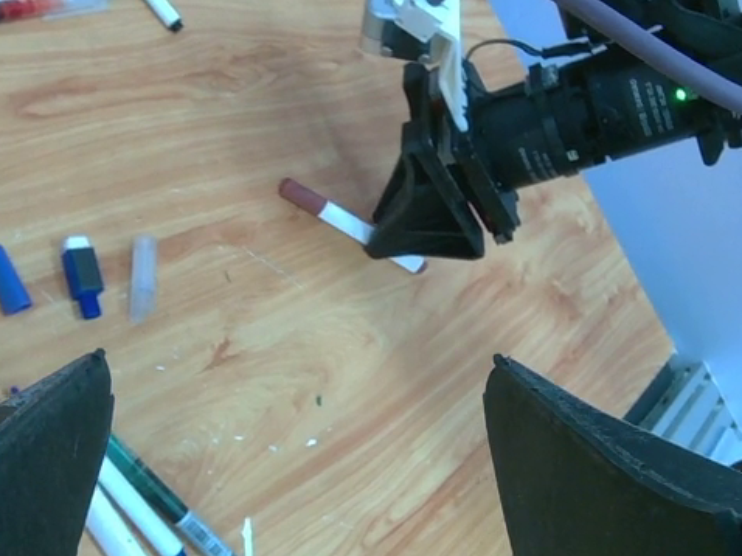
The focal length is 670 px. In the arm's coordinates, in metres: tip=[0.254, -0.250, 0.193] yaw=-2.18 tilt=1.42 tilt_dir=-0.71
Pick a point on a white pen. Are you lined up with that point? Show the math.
White pen: at (107, 527)
Going straight down, the gripper lands at: (51, 501)
Offset right in the picture ≈ 0.022 m
Offset up in the picture ≈ -0.009 m
Picture right, in the arm's axes = (cos(yaw), sin(yaw)) = (cos(-2.18), sin(-2.18)) = (-0.572, -0.820)
Picture up, in the arm's axes = (-sin(yaw), cos(yaw)) = (0.820, -0.572)
Move = offset right * picture right + offset up * picture up = 0.022 * (-0.572, -0.820) + (-0.009) * (0.820, -0.572) = (-0.020, -0.013) m
New position = tip + move = (0.254, -0.250) + (-0.020, -0.013) = (0.234, -0.263) m
Length of the move = sqrt((-0.020)^2 + (-0.013)^2) = 0.024 m
Lined up (within 0.02 m)? 0.024 >= 0.02, so no
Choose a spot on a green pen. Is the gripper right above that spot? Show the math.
Green pen: at (149, 486)
Going straight down, the gripper lands at: (51, 501)
Offset right in the picture ≈ 0.039 m
Offset up in the picture ≈ 0.010 m
Picture right, in the arm's axes = (cos(yaw), sin(yaw)) = (cos(-2.18), sin(-2.18)) = (-0.572, -0.820)
Picture up, in the arm's axes = (-sin(yaw), cos(yaw)) = (0.820, -0.572)
Move = offset right * picture right + offset up * picture up = 0.039 * (-0.572, -0.820) + 0.010 * (0.820, -0.572) = (-0.014, -0.038) m
New position = tip + move = (0.254, -0.250) + (-0.014, -0.038) = (0.240, -0.288) m
Length of the move = sqrt((-0.014)^2 + (-0.038)^2) = 0.040 m
Lined up (within 0.02 m)? 0.040 >= 0.02, so no
